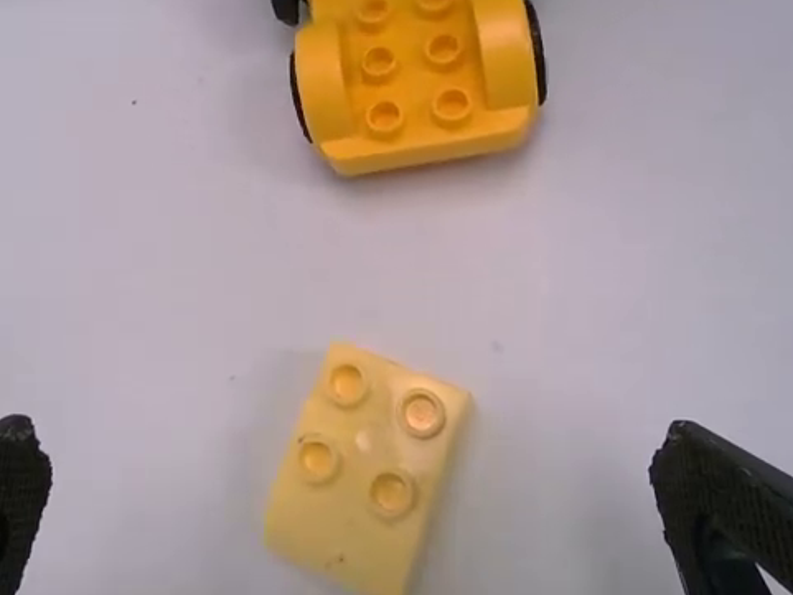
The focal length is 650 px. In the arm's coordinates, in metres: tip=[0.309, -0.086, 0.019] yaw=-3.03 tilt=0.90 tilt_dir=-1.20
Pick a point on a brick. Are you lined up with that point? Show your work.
Brick: at (368, 477)
Going straight down, the gripper lands at: (403, 465)
Offset right in the image ≈ -0.007 m
Offset up in the image ≈ -0.002 m
Image right, in the arm's axes = (cos(yaw), sin(yaw)) = (cos(-3.03), sin(-3.03)) = (-0.994, -0.111)
Image up, in the arm's axes = (-sin(yaw), cos(yaw)) = (0.111, -0.994)
Move = offset right * image right + offset up * image up = -0.007 * (-0.994, -0.111) + (-0.002) * (0.111, -0.994) = (0.007, 0.003) m
New position = tip + move = (0.309, -0.086) + (0.007, 0.003) = (0.316, -0.083) m
Length of the move = sqrt(0.007^2 + 0.003^2) = 0.008 m
Lined up (within 0.02 m)? 0.008 < 0.02, so yes
